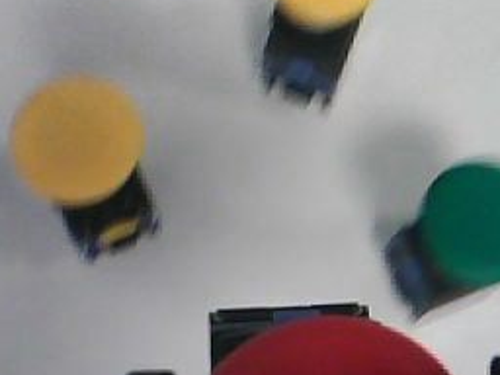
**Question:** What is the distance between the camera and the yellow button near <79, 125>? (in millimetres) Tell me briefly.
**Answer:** From the lens, the yellow button near <79, 125> is about 288 mm away.

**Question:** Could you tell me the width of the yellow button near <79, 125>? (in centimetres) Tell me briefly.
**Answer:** In reality, the yellow button near <79, 125> is 3.9 cm wide.

